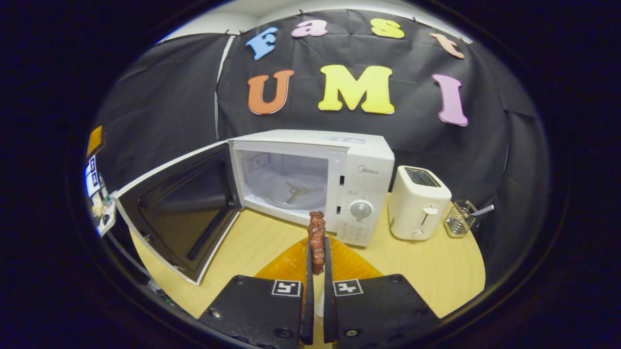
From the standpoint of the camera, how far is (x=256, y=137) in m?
0.412

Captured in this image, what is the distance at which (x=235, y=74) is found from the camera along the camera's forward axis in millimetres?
712

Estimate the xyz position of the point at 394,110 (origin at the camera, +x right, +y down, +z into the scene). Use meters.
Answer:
(0.369, -0.337, 0.561)

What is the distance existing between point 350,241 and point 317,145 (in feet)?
0.859

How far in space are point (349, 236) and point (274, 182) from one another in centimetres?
35.9

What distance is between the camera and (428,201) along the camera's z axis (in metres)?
0.282

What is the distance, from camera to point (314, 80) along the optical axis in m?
0.626

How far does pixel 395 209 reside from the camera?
1.278 ft

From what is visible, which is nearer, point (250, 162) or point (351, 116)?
point (250, 162)

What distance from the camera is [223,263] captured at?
10.40 inches

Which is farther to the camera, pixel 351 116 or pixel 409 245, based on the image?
pixel 351 116

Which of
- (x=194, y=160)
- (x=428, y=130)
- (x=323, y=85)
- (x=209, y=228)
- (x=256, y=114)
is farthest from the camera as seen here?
(x=256, y=114)

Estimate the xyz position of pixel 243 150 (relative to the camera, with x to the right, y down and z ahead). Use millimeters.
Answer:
(-214, -94, 447)

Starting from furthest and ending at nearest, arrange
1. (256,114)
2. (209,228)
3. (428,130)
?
(256,114), (428,130), (209,228)

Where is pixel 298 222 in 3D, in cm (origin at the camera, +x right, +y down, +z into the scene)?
(-3.7, 14.2, 41.6)

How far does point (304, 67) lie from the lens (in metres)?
0.606

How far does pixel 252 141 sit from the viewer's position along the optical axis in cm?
37.0

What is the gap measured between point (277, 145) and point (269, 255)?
0.294 meters

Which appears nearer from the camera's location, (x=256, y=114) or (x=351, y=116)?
(x=351, y=116)

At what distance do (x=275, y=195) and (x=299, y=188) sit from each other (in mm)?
89

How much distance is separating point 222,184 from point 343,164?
34.1 centimetres

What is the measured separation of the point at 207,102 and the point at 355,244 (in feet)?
4.153

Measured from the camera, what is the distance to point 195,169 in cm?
27.3
